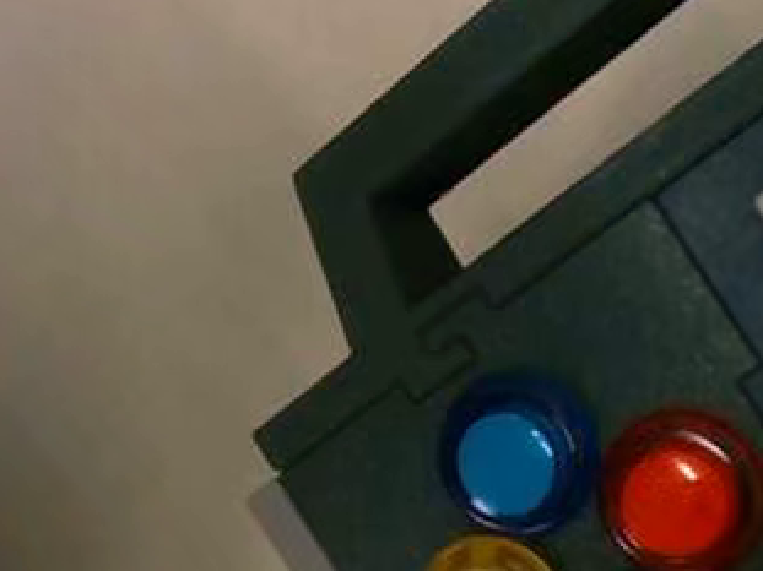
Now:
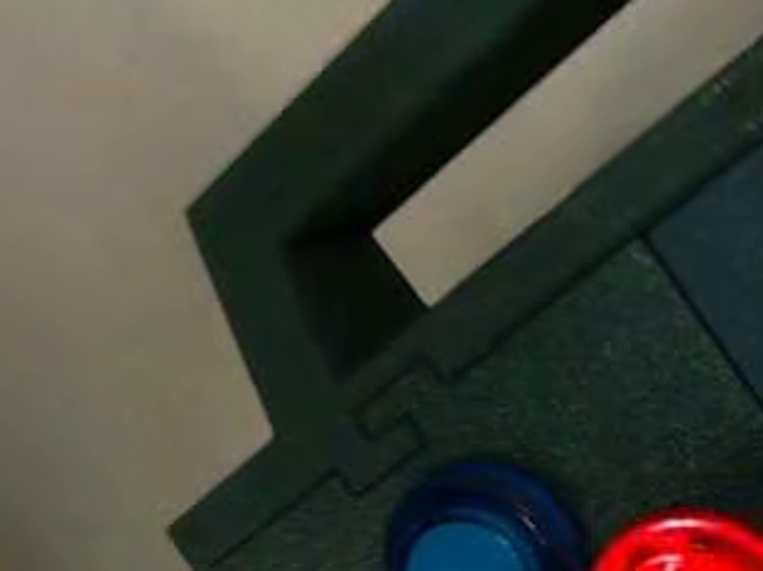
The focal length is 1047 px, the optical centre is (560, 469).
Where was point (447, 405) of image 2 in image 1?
[495, 328]
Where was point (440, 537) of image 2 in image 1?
[483, 434]
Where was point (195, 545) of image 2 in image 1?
[276, 446]
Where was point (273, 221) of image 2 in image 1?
[364, 184]
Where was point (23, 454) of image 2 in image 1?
[76, 418]
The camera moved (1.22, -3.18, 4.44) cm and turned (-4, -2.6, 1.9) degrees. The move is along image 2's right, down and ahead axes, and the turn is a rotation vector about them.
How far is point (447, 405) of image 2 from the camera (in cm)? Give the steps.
Match in image 1: (495, 328)
Lens distortion: small
Without the rotation = (495, 328) rotated by (4, 2.6, -1.9) degrees = (536, 255)
Disparity in y = 255 − 405 = -150 px
Pixels from centre = 255 − 469 = -214 px
Depth = (focal length × move down − pixels from centre × move ahead) / disparity = (1047 × (-3.18) − (-214) × 4.44) / (-150) = (-3329.46 − (-950.16)) / (-150) = -2379.3 / (-150) = 15.9 cm
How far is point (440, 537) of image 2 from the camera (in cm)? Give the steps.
Match in image 1: (483, 434)
Lens distortion: small
Without the rotation = (483, 434) rotated by (4, 2.6, -1.9) degrees = (528, 362)
Disparity in y = 362 − 537 = -175 px
Pixels from centre = 362 − 469 = -107 px
Depth = (focal length × move down − pixels from centre × move ahead) / disparity = (1047 × (-3.18) − (-107) × 4.44) / (-175) = (-3329.46 − (-475.08)) / (-175) = -2854.38 / (-175) = 16.3 cm
